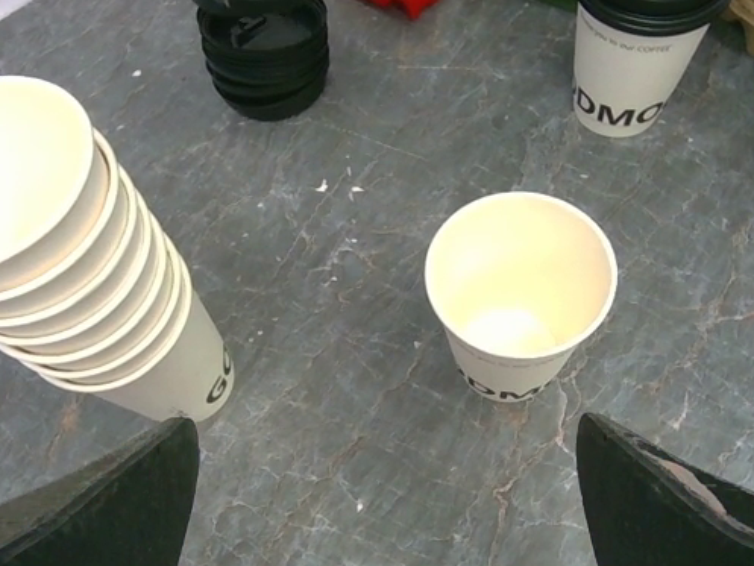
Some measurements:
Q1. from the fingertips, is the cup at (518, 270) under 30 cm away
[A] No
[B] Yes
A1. B

